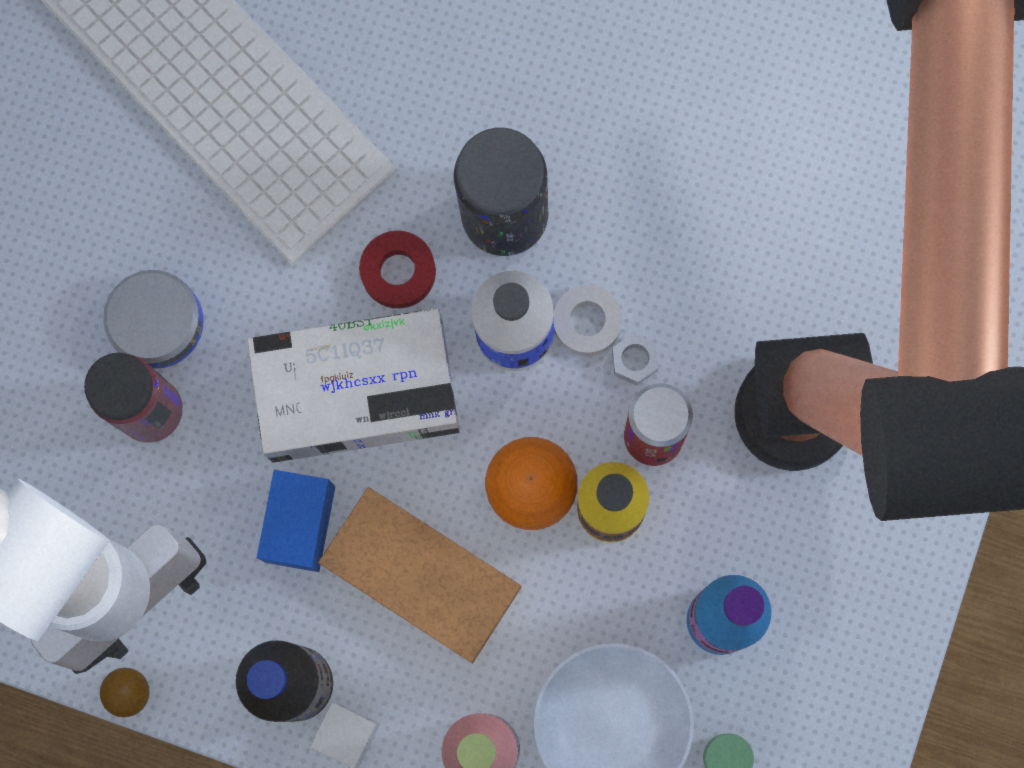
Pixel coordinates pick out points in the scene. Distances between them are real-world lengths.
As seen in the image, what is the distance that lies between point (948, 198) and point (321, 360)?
2.391ft

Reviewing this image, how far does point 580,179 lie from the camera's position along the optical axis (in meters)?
1.805

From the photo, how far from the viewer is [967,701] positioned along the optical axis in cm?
246.4

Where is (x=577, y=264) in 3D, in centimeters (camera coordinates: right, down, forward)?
(5.9, -10.8, 179.1)

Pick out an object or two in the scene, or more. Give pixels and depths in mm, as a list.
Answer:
- nut [638,344]: 1759 mm
- bottle [729,615]: 1506 mm

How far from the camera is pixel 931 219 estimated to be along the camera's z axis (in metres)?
1.125

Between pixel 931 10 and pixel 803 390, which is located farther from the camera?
pixel 803 390

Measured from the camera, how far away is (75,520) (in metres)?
1.185

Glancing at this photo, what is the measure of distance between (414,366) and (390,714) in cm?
30.5

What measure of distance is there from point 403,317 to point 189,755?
0.967 metres

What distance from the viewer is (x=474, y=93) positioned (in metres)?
1.821

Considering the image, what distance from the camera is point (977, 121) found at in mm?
1142

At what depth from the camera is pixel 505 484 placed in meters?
1.689

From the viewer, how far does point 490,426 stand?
1.768 meters

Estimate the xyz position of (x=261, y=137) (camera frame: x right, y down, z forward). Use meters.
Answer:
(-0.228, -0.224, 1.801)

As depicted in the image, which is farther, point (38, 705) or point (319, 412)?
point (38, 705)

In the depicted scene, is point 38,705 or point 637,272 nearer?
point 637,272

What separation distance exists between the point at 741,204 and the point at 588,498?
0.332 meters
